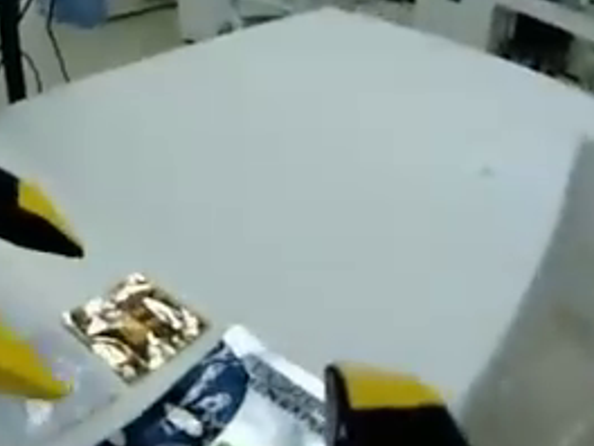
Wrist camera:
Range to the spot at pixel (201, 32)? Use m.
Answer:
About 2.692 metres
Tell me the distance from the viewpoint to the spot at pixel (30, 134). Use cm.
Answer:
About 41.9 centimetres
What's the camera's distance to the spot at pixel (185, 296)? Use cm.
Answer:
About 29.4 centimetres
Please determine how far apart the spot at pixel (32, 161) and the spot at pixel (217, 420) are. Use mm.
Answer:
About 302 millimetres
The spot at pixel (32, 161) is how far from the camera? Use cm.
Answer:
About 38.1 centimetres
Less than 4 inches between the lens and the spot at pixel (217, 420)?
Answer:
No
